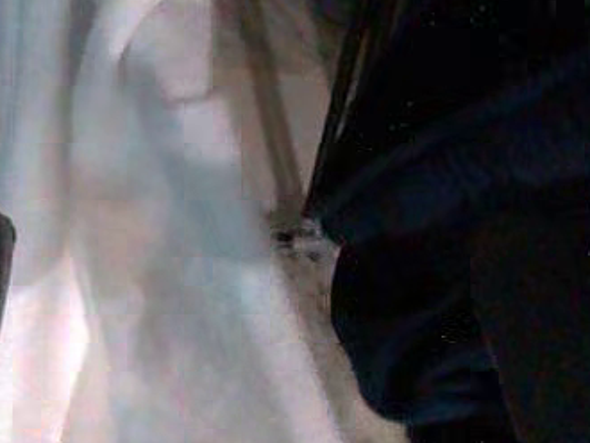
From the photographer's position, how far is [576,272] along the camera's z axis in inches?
3.45

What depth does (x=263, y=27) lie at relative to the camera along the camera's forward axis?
3.255 ft

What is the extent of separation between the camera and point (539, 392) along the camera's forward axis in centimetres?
8.9

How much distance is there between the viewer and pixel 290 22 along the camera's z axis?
100.6cm

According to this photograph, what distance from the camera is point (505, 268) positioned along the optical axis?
0.326ft
